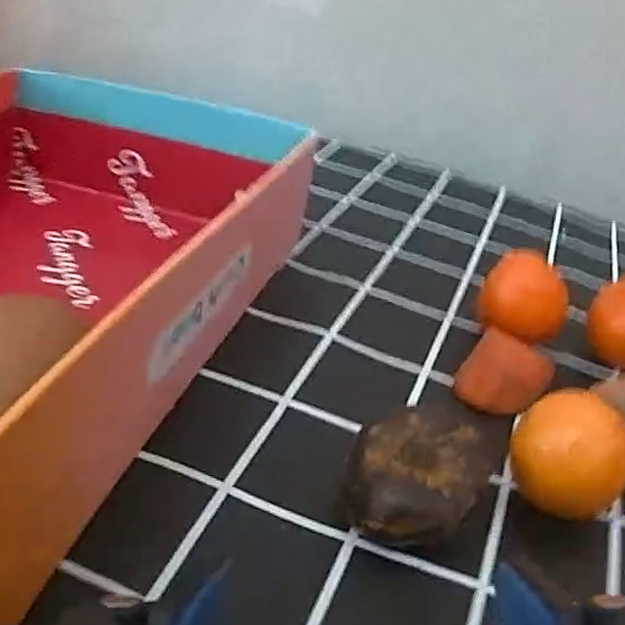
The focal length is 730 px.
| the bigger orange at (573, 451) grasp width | 3.8 centimetres |
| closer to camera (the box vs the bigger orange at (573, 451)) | The bigger orange |
